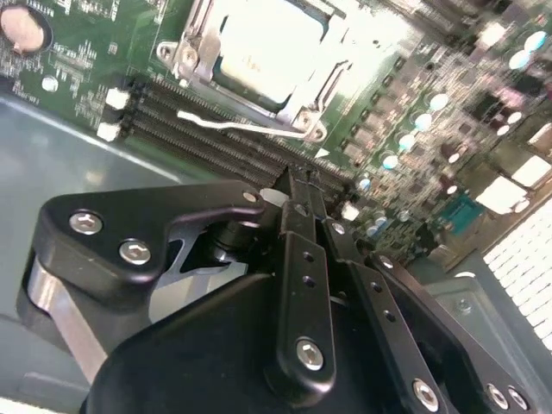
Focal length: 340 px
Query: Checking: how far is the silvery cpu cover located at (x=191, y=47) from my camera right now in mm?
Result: 171mm
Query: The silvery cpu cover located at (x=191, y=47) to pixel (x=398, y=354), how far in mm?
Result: 164mm
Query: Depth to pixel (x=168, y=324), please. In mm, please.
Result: 64mm
